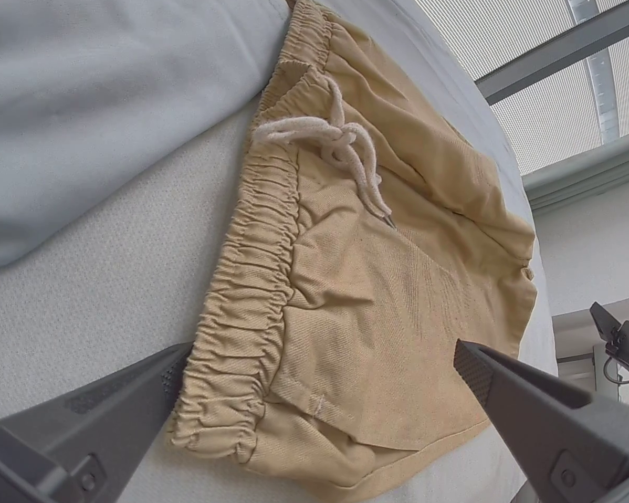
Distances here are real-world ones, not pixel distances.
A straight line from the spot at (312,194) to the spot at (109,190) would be 92 mm long.
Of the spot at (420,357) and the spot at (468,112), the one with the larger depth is the spot at (468,112).
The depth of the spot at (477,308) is 288 mm.
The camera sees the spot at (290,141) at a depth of 131 mm.
